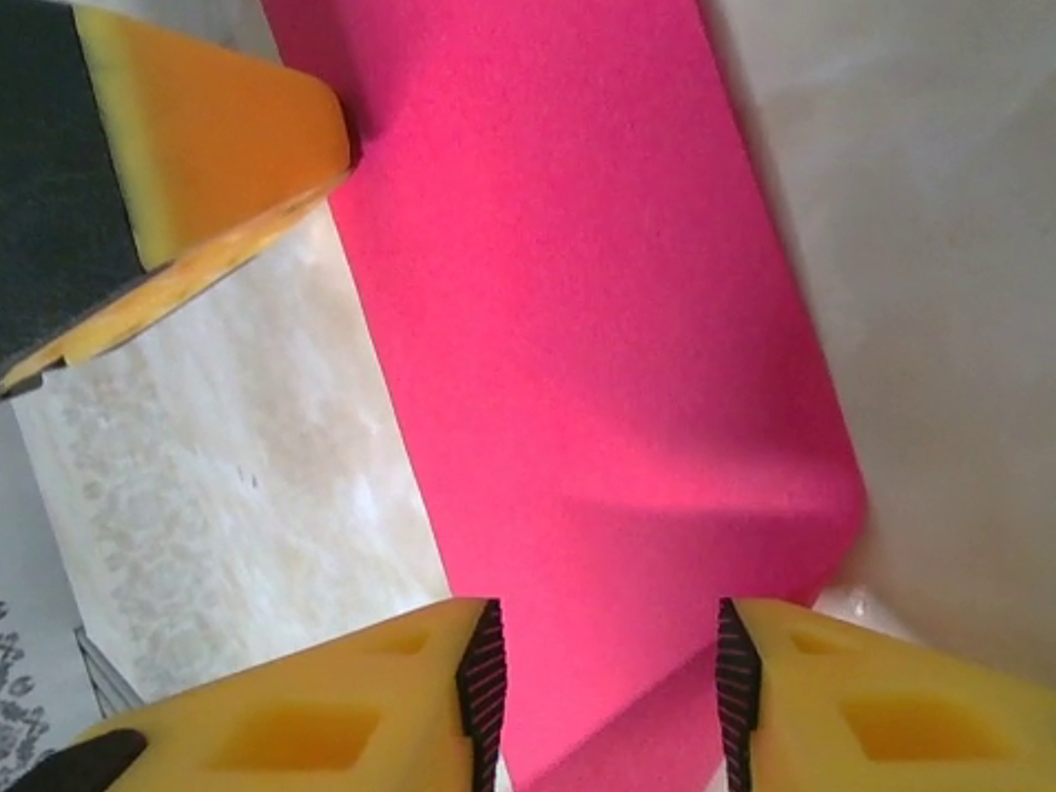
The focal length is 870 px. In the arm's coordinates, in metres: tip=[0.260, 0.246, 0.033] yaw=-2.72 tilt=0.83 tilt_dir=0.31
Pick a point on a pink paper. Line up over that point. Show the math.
Pink paper: pixel (618, 417)
Going straight down, the gripper lands at: (746, 550)
Error right in the picture ≈ -0.022 m
Error up in the picture ≈ 0.010 m
Picture right, in the arm's axes = (cos(yaw), sin(yaw)) = (cos(-2.72), sin(-2.72)) = (-0.912, -0.409)
Picture up, in the arm's axes = (-sin(yaw), cos(yaw)) = (0.409, -0.912)
Move = error right × picture right + error up × picture up = -0.022 × (-0.912, -0.409) + 0.010 × (0.409, -0.912) = (0.024, 0.000) m
New position = tip + move = (0.260, 0.246) + (0.024, 0.000) = (0.284, 0.246) m
Length of the move = √(0.024² + 0.000²) = 0.024 m
Lined up before moving (within 0.02 m)? 0.024 ≥ 0.02, so no
